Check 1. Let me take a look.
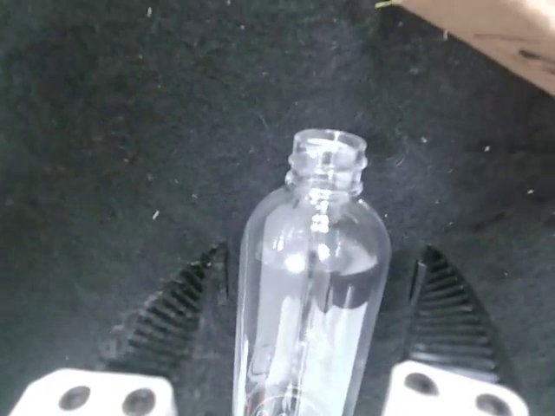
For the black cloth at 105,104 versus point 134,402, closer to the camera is point 134,402.
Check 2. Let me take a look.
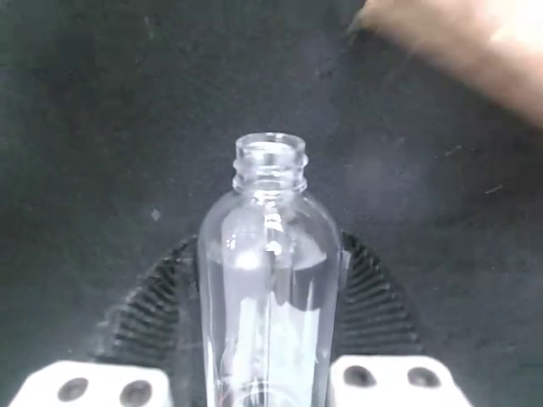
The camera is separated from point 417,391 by 7 cm.
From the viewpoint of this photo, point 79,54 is 12 cm away.
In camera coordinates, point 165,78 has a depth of 13 cm.
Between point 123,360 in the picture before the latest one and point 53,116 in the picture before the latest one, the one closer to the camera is point 123,360 in the picture before the latest one.
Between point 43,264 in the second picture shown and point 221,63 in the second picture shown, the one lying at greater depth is point 43,264 in the second picture shown.
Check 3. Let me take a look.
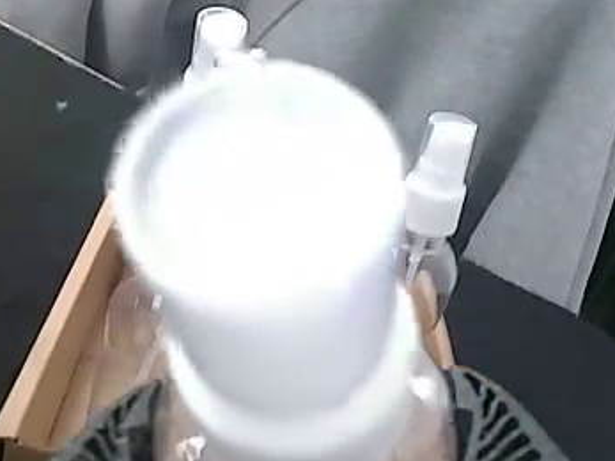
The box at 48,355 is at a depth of 25 cm.
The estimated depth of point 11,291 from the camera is 36 cm.
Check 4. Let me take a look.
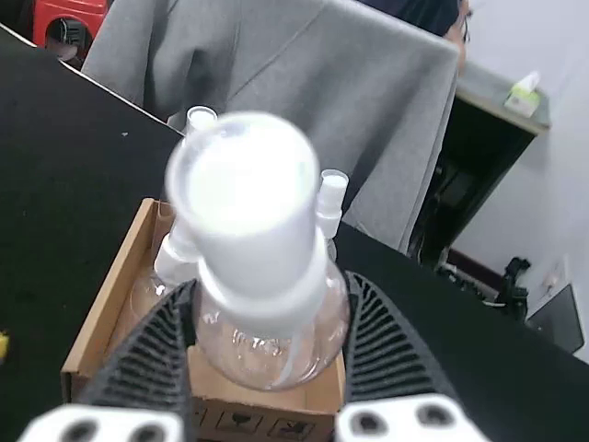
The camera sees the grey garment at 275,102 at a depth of 57 cm.
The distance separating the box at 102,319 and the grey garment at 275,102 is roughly 40 cm.
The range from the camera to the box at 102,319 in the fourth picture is 24 cm.
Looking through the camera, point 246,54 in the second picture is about 12 cm away.
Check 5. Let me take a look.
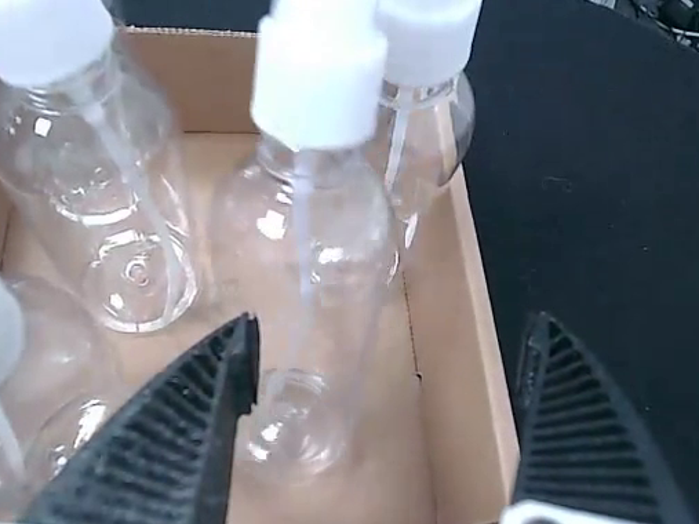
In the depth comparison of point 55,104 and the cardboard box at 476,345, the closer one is point 55,104.
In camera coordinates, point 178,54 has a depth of 21 cm.
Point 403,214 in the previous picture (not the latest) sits 53 cm from the camera.
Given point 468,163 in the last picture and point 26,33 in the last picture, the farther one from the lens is point 468,163 in the last picture.
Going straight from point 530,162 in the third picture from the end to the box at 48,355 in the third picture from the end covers 39 cm.
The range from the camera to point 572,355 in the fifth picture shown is 10 cm.
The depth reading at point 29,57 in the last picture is 11 cm.
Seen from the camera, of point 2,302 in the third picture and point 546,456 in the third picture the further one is point 2,302 in the third picture.
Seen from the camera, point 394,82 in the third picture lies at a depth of 58 cm.
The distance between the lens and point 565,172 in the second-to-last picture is 115 cm.
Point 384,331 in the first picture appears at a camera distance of 15 cm.
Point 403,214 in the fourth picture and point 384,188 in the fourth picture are 4 cm apart.
